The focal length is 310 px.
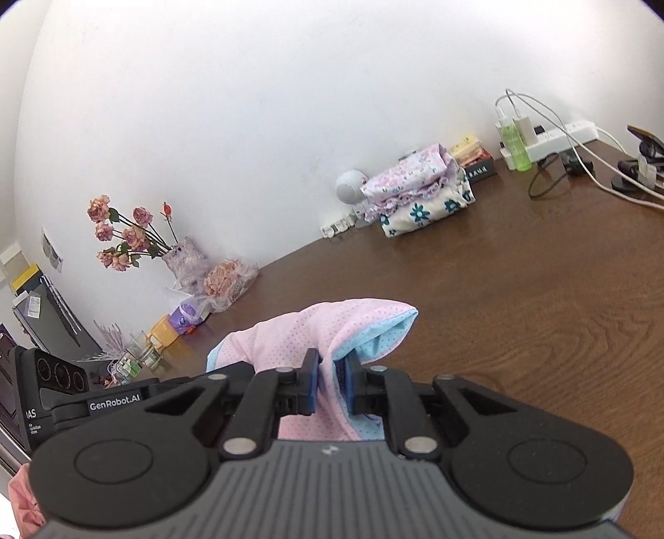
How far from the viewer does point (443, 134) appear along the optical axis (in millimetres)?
604

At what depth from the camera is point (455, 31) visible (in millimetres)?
450

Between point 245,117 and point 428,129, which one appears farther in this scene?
point 245,117

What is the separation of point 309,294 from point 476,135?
501 millimetres

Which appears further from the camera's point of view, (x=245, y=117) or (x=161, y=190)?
(x=161, y=190)

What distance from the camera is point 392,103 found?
0.60 meters

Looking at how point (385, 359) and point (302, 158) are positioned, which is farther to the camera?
point (302, 158)

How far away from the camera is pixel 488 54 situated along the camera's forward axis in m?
0.46

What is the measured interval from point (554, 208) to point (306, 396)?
402 millimetres

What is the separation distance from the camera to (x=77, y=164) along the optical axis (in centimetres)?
108.3

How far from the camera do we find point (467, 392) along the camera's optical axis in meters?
0.08

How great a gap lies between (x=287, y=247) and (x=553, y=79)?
0.86m

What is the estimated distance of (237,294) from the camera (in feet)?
2.82

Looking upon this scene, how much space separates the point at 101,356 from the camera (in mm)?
1978

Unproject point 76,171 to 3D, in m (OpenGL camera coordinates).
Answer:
(-1.320, 0.569, -1.113)

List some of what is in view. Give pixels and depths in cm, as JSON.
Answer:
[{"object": "white wall", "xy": [248, 104], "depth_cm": 70.4}, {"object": "pink-and-blue garment", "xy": [332, 332], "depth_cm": 13.6}, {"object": "brown wooden desk", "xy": [519, 290], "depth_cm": 26.8}]

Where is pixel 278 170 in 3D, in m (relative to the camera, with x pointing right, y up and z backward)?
(-0.144, 0.302, -0.797)

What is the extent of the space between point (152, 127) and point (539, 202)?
43.53 inches
